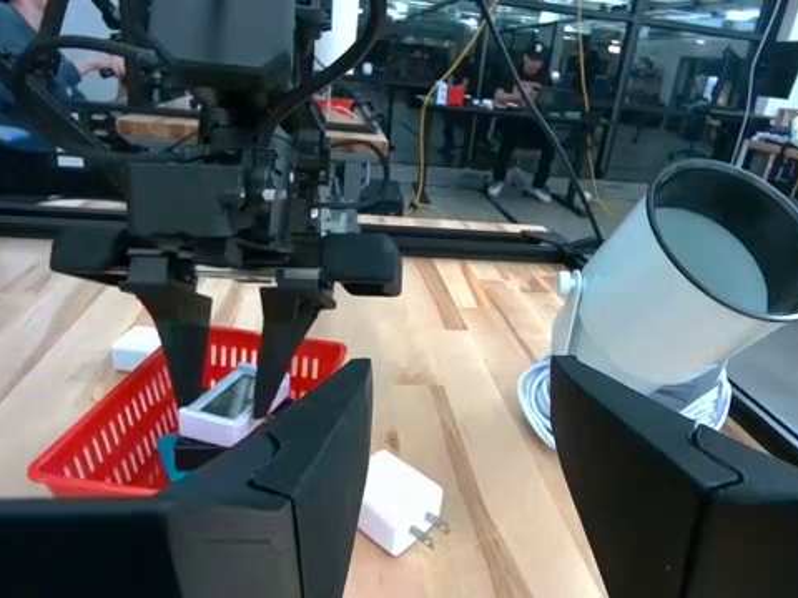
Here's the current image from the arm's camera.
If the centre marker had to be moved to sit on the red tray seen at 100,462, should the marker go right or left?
Left
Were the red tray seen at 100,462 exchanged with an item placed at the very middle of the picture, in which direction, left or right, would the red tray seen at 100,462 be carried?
Right
